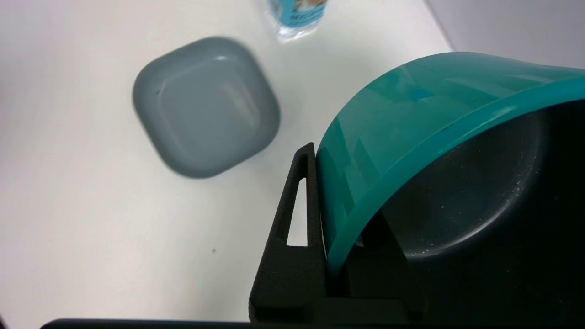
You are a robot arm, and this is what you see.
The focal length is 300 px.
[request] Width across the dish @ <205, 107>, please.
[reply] I'd say 14.4 centimetres.
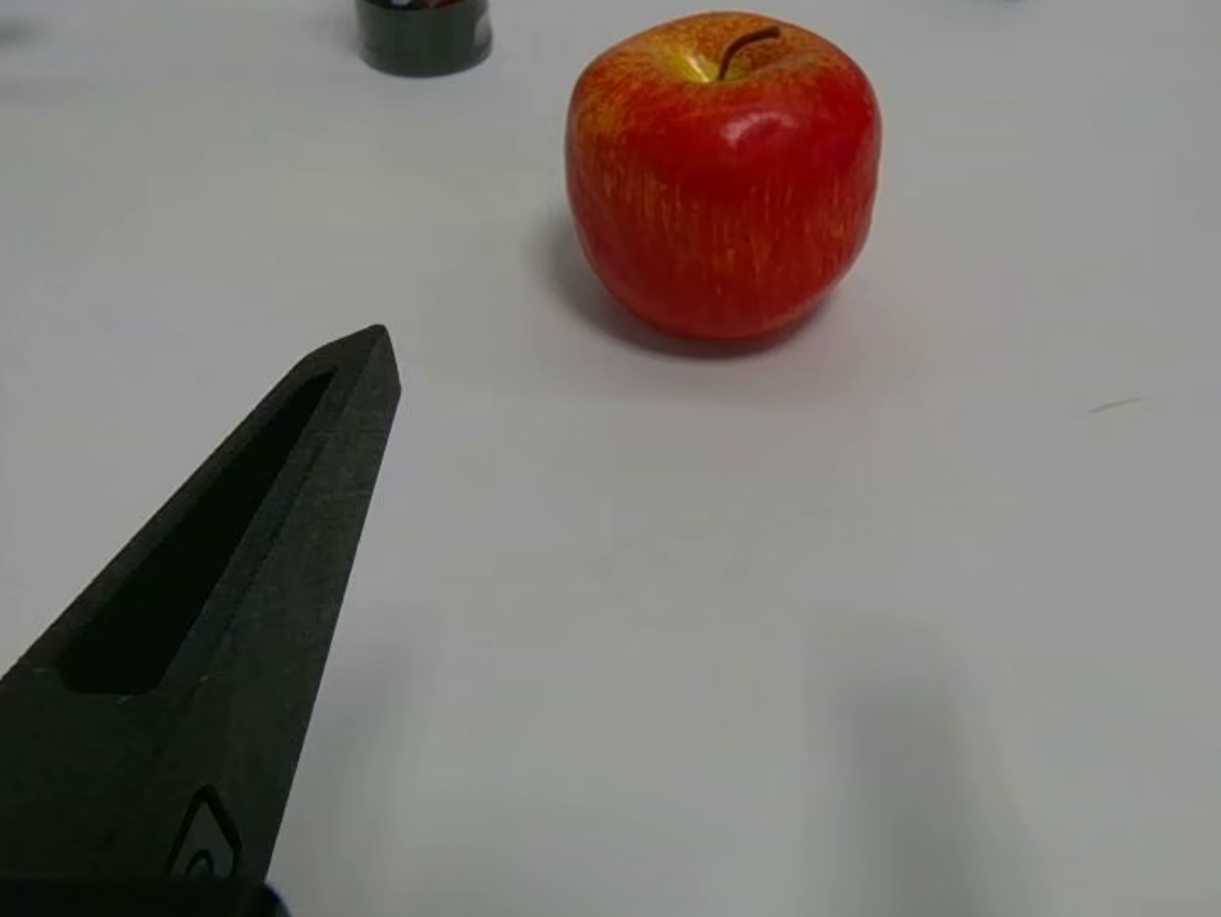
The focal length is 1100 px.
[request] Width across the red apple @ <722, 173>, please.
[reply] I'd say 7.3 centimetres.
